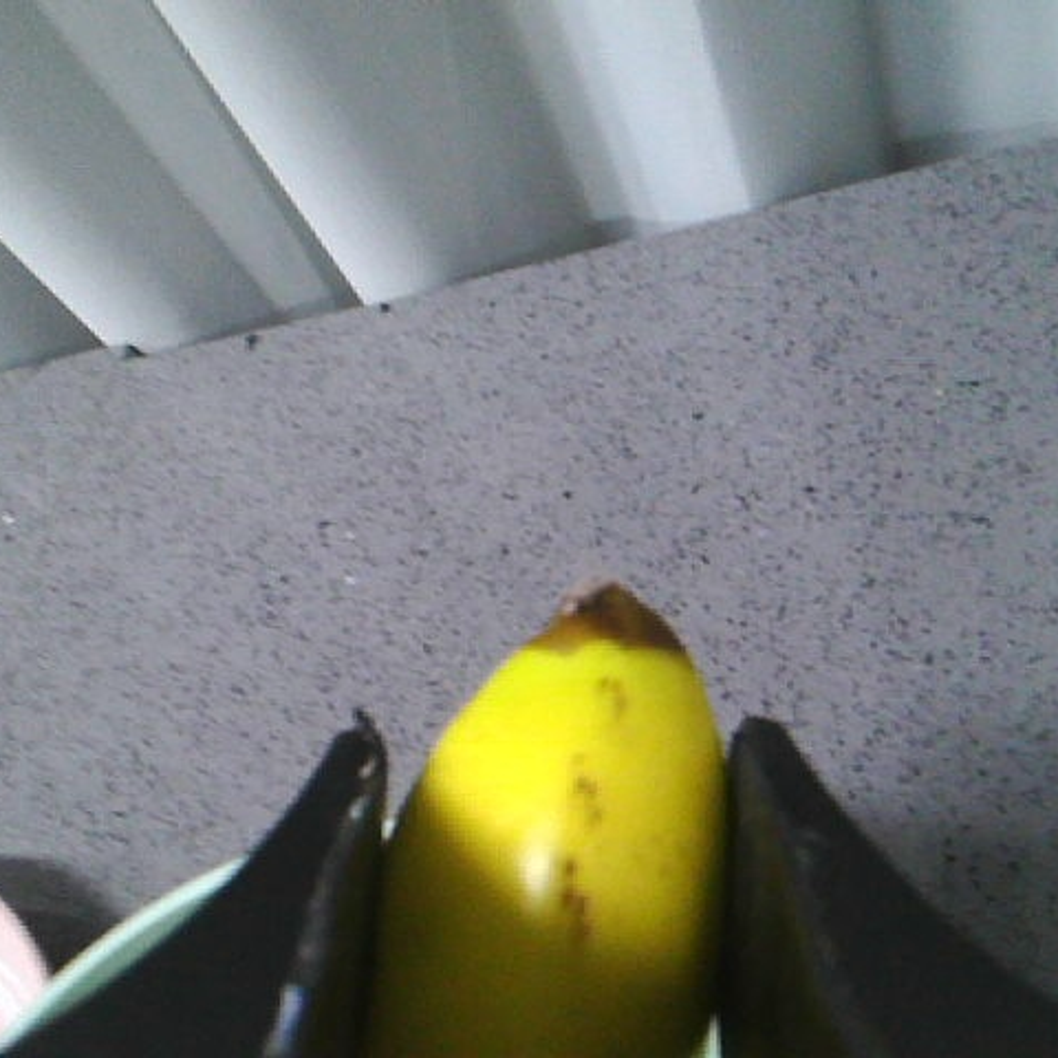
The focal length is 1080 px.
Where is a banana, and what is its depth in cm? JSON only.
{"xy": [554, 860], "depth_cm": 8.3}
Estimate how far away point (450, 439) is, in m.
0.38
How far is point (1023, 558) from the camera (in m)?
0.28
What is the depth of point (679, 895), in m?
0.09
